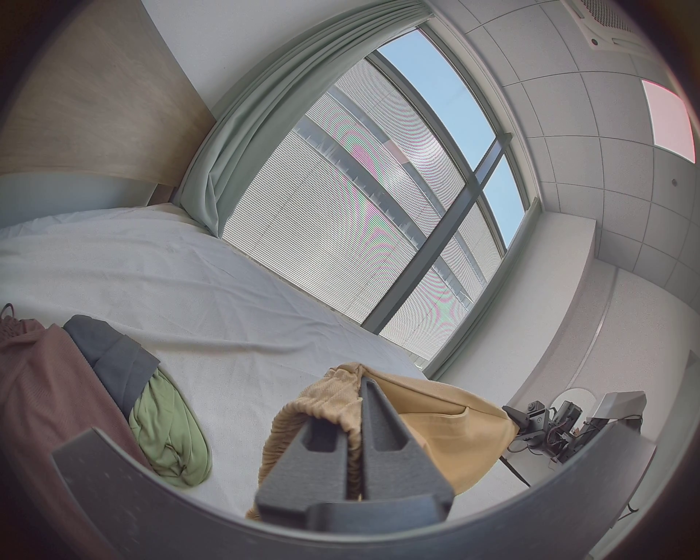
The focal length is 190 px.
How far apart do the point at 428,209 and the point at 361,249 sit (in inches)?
26.99

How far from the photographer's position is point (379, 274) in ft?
4.793

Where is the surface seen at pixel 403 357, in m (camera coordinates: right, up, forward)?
(0.426, -0.609, 1.391)

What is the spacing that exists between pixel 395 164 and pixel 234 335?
4.568 feet

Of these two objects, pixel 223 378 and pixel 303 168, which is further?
pixel 303 168

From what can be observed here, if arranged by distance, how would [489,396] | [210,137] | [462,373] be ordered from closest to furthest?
[210,137]
[489,396]
[462,373]

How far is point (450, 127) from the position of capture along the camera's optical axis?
4.066ft

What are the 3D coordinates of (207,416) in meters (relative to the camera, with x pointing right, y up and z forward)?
(-0.217, -0.208, 0.205)

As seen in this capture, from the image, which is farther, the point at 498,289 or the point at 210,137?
the point at 498,289

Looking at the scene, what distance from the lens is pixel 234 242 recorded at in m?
0.971

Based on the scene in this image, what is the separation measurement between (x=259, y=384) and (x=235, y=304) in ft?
0.920

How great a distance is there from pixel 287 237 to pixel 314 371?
82.1 cm

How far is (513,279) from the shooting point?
172.4 cm

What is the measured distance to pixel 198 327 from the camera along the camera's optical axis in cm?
33.5

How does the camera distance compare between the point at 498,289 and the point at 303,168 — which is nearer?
the point at 303,168

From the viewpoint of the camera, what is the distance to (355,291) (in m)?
1.424

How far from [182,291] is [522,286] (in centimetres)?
264.5

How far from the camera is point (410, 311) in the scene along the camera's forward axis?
5.167 feet

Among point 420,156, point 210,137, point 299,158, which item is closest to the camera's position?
point 210,137

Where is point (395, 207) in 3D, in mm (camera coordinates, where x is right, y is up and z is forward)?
(334, 531, 1319)

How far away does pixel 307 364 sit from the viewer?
52.5 cm

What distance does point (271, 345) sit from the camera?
479mm

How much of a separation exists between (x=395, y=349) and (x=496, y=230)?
1671 mm
